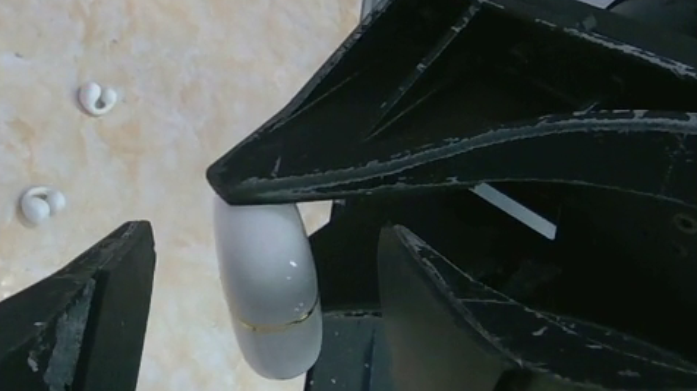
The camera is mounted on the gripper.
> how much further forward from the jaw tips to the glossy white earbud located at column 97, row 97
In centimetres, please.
25.2
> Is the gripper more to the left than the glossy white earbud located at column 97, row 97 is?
No.
